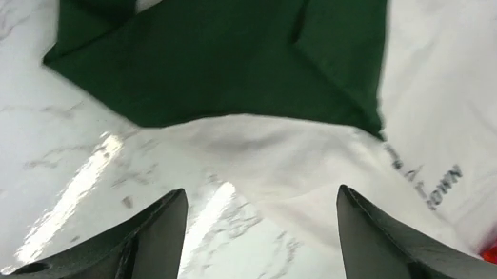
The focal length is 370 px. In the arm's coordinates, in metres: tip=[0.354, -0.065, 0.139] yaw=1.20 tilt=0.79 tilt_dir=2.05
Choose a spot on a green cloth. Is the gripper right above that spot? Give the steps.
Green cloth: at (276, 33)
Spot straight below the gripper: (156, 131)
Error right in the image ≈ 0.095 m
Error up in the image ≈ 0.062 m
Image right, in the arm's axes = (cos(yaw), sin(yaw)) = (cos(1.20), sin(1.20)) = (0.362, 0.932)
Image up, in the arm's axes = (-sin(yaw), cos(yaw)) = (-0.932, 0.362)
Move = error right * image right + error up * image up = 0.095 * (0.362, 0.932) + 0.062 * (-0.932, 0.362) = (-0.023, 0.111) m
Target = tip + move = (0.354, -0.065) + (-0.023, 0.111) = (0.331, 0.046) m
Distance to move = sqrt((-0.023)^2 + 0.111^2) = 0.113 m
Lined up (within 0.02 m)? 0.113 >= 0.02, so no
